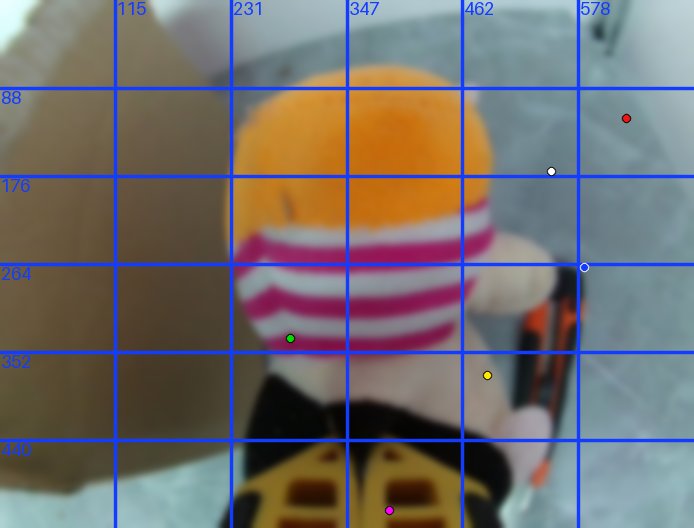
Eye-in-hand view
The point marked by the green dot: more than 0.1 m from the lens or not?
nope
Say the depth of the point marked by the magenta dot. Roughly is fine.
0.06 m
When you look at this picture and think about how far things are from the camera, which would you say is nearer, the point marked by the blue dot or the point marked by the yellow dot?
the point marked by the yellow dot
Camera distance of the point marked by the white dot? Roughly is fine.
0.24 m
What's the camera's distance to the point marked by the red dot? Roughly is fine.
0.24 m
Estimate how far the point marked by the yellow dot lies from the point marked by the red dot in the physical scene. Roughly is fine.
0.31 m
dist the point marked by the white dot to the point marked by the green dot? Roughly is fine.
0.25 m
